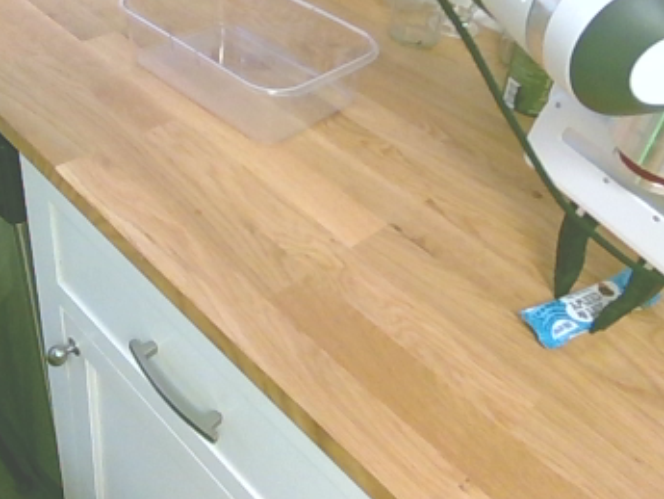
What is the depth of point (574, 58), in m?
0.396
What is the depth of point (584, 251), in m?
0.602
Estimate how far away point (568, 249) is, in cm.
60.3
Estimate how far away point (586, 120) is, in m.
0.547
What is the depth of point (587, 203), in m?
0.565
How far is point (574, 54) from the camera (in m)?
0.395
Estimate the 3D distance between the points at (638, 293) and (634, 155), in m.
0.125
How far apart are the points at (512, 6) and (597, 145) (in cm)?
16.1
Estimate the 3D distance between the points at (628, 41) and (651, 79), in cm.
2.8
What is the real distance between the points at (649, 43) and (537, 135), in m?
0.221
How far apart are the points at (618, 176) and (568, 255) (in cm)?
9.3
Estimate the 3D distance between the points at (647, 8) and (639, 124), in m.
0.128
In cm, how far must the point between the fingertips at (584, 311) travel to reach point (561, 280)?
3.2
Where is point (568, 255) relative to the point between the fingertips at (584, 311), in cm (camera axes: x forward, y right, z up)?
-1.5, -1.8, 4.8
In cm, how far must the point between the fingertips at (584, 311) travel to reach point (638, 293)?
7.1
